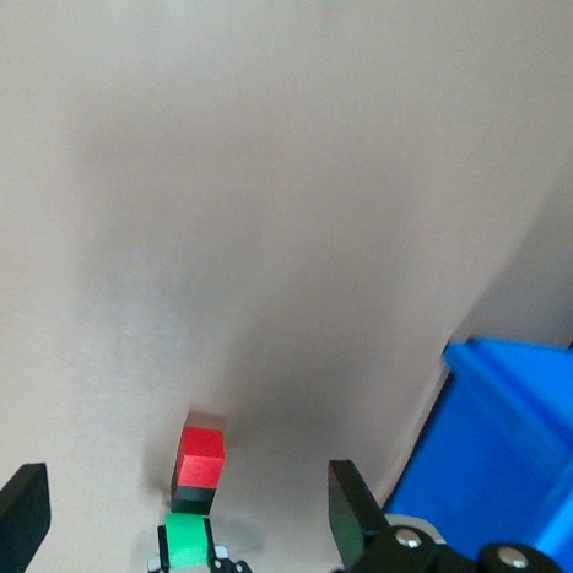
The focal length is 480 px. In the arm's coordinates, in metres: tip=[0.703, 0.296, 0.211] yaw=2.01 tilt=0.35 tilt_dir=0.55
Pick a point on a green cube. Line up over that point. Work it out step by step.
Green cube: pixel (185, 530)
Spot straight below the gripper: (190, 246)
Gap right in the image ≈ -0.014 m
Gap up in the image ≈ -0.260 m
Image right, in the arm's axes = (cos(yaw), sin(yaw)) = (cos(2.01), sin(2.01)) = (-0.425, 0.905)
Image up, in the arm's axes = (-sin(yaw), cos(yaw)) = (-0.905, -0.425)
Move = gap right × image right + gap up × image up = -0.014 × (-0.425, 0.905) + (-0.260) × (-0.905, -0.425) = (0.241, 0.098) m
Goal = tip + move = (0.703, 0.296) + (0.241, 0.098) = (0.944, 0.394) m
Length of the move = √(0.241² + 0.098²) = 0.260 m
Lined up to begin with (within 0.02 m)? 0.260 ≥ 0.02, so no
